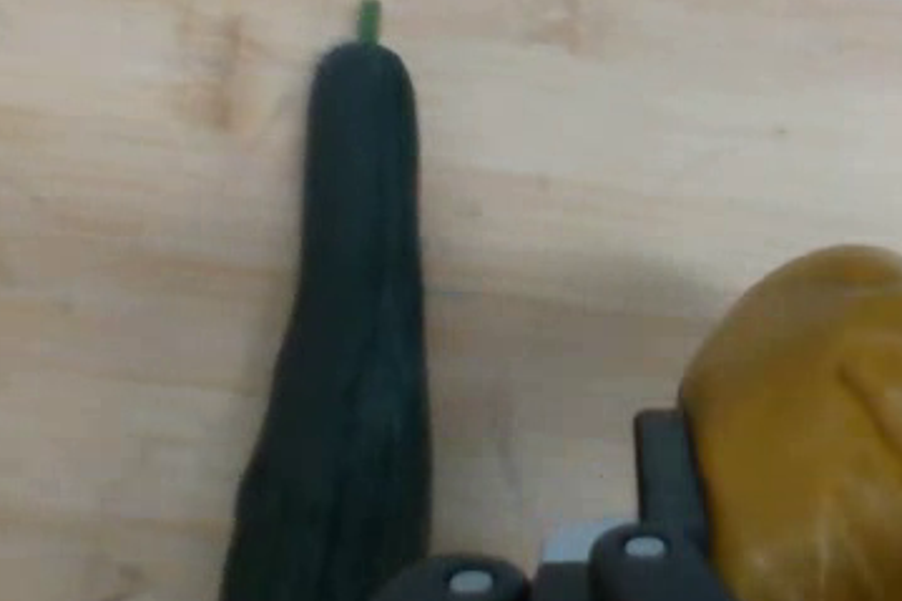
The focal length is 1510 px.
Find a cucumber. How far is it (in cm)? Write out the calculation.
Pixel: (332, 504)
Opposite edges: (270, 397), (428, 426)
Span in pixels = √((428 − 270)² + (426 − 397)²) = 161 px
Actual span ≈ 2.7 cm
Depth = focal length × actual span ÷ span in pixels = 1510 × 2.7 ÷ 161 = 25.3 cm
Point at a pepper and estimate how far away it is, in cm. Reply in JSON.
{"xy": [858, 406], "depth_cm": 18.0}
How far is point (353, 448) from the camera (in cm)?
25.1
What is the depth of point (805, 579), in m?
0.17
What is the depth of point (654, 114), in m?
0.29
